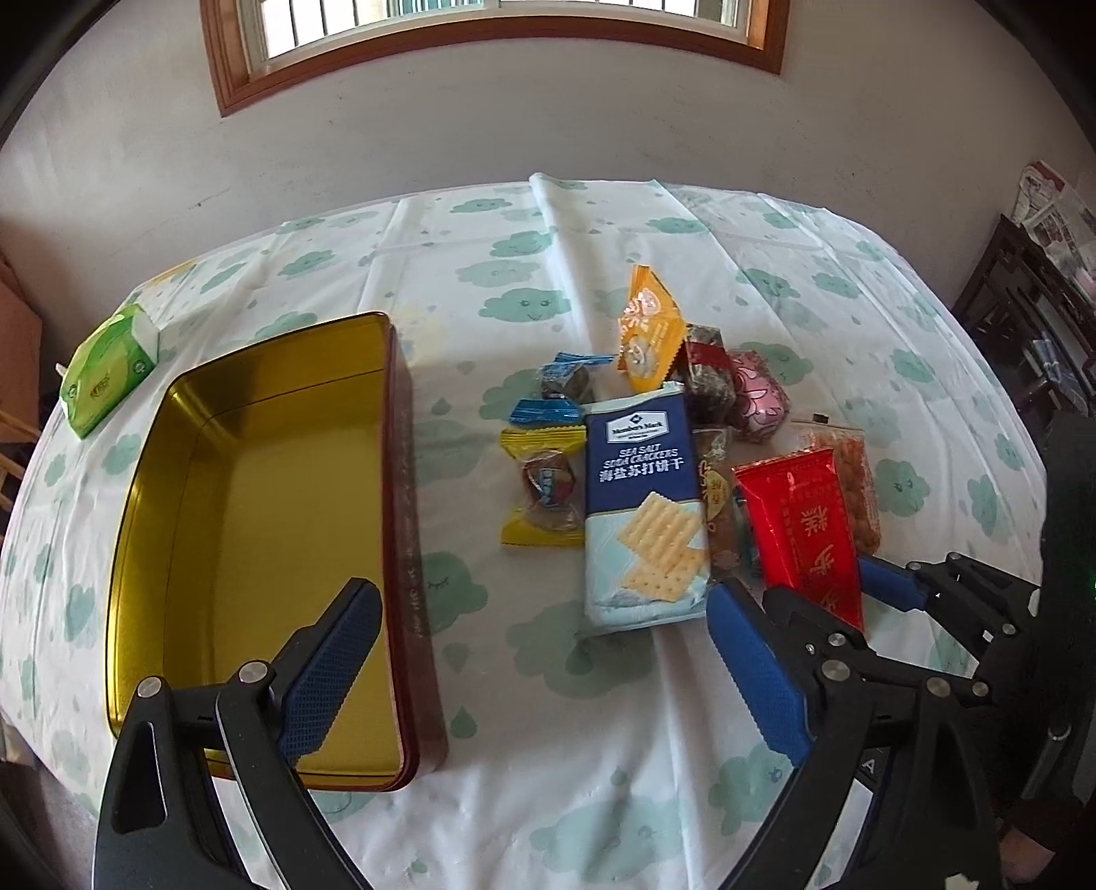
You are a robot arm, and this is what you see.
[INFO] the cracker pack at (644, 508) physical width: 2.0 inches.
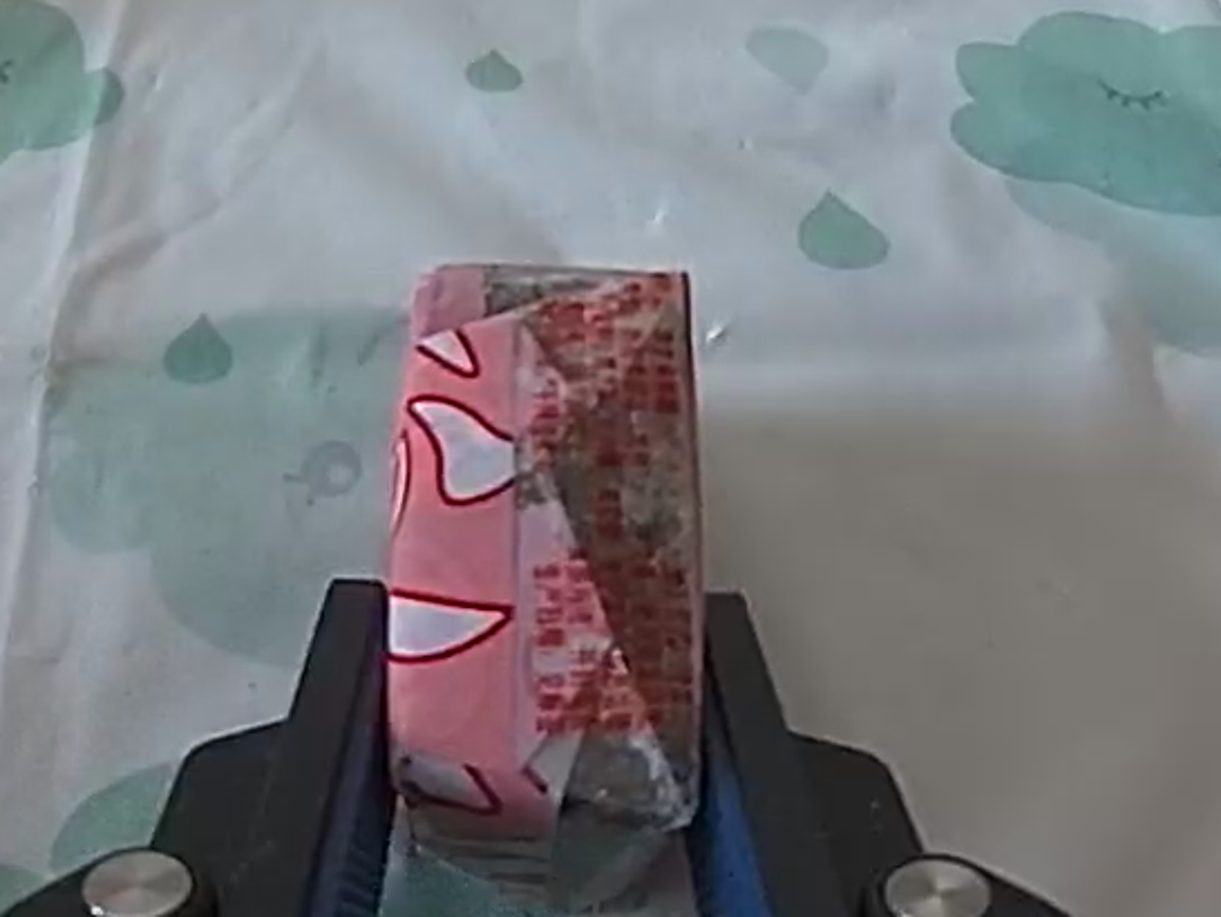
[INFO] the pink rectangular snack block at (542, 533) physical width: 0.9 inches.
